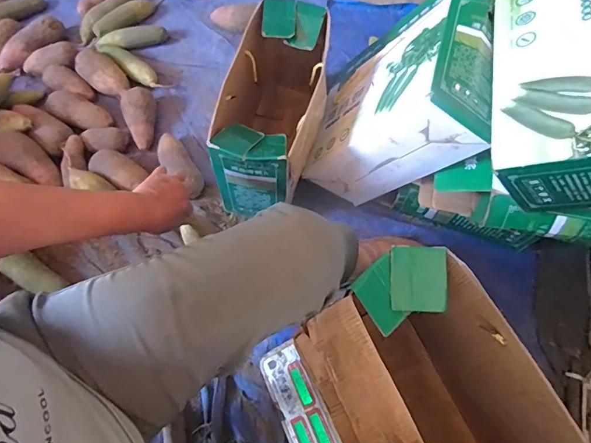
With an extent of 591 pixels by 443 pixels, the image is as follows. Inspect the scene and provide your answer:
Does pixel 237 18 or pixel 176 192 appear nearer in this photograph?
pixel 176 192

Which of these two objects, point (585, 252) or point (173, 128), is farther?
point (173, 128)

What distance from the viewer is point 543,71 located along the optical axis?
539 millimetres

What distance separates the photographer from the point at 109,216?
0.471 meters

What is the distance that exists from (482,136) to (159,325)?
49.4 centimetres

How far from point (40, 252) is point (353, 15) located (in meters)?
0.955

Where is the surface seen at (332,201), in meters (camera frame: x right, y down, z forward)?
(0.075, -0.046, 0.880)

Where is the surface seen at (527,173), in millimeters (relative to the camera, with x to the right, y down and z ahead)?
(290, -64, 528)

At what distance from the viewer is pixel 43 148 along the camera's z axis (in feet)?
2.721

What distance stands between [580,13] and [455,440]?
2.029 ft

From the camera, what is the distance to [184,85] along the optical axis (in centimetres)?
99.5

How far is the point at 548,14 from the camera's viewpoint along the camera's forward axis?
0.568 m

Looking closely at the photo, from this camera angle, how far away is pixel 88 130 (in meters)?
0.884

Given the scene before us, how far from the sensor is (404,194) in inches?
31.87

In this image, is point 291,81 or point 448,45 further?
point 291,81

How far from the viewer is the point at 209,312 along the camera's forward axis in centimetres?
38.0

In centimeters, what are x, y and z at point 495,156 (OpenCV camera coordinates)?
(26.2, -8.9, 55.0)

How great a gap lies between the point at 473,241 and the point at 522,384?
413 millimetres

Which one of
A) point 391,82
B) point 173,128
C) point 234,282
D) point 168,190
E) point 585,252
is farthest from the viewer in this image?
point 173,128

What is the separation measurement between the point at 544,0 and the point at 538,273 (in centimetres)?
51.7

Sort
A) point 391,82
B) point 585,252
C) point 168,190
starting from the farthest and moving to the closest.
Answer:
1. point 585,252
2. point 391,82
3. point 168,190

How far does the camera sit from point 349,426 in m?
0.475

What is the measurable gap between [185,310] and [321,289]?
130mm
